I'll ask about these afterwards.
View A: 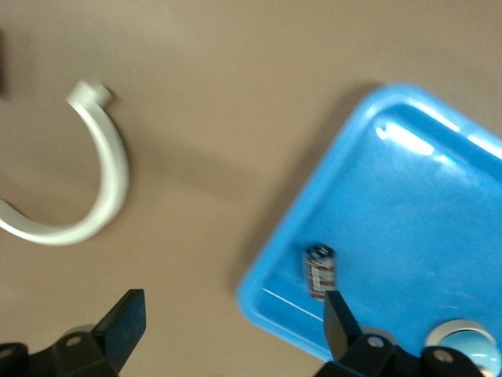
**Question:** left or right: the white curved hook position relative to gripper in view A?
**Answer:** Left

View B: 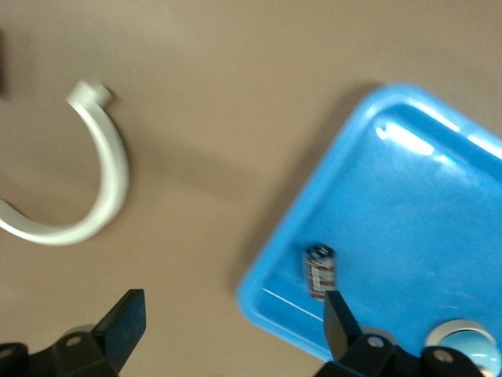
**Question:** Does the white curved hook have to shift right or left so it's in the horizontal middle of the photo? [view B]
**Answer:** Right

